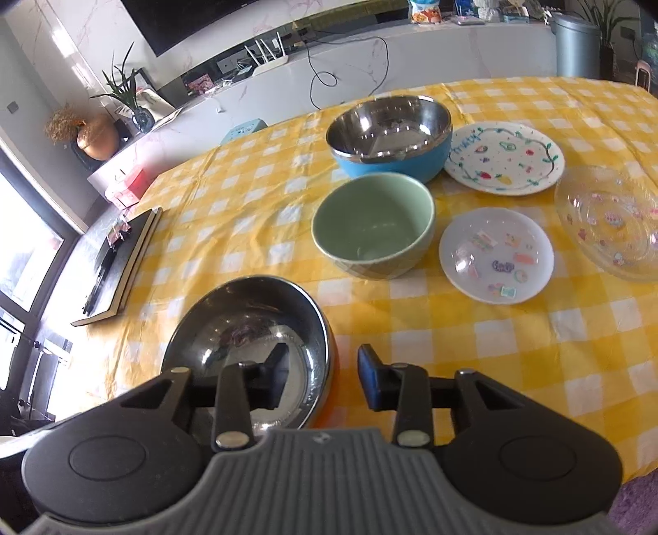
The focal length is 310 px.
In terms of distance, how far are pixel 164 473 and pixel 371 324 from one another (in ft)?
0.697

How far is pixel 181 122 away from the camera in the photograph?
59.59 inches

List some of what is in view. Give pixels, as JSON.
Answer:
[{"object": "clear glass plate", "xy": [608, 222]}]

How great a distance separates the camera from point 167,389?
0.077 metres

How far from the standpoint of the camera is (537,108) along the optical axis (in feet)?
1.080

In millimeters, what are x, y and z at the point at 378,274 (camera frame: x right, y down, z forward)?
(39, -2, 225)

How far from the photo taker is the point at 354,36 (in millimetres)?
1215

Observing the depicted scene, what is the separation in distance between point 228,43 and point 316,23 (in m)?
0.517

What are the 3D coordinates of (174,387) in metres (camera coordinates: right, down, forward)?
(-0.042, 0.031, 0.074)

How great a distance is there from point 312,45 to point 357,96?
1.323 feet

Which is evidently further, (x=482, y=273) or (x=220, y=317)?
(x=482, y=273)

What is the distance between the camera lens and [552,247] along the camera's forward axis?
0.711 feet

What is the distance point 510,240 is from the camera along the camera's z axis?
0.233 metres

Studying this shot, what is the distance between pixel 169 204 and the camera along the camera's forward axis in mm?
511

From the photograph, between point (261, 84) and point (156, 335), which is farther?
point (261, 84)

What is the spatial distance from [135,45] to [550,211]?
217.8cm

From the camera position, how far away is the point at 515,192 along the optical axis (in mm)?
245

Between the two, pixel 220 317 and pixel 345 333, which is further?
pixel 345 333
